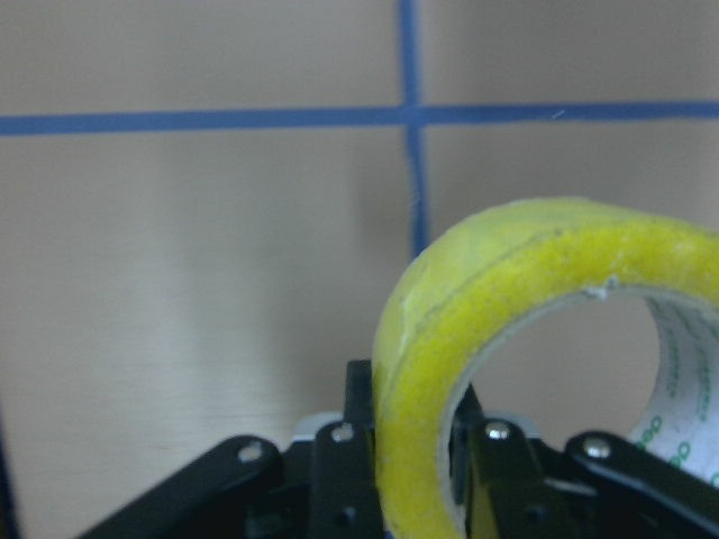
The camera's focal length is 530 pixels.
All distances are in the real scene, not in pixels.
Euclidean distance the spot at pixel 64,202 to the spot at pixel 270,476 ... 8.5 inches
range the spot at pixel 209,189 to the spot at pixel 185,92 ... 1.9 inches
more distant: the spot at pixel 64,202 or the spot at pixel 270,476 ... The spot at pixel 64,202
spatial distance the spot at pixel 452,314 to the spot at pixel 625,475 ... 1.7 inches
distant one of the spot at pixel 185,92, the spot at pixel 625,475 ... The spot at pixel 185,92
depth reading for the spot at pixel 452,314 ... 4.5 inches
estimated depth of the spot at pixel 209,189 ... 10.3 inches
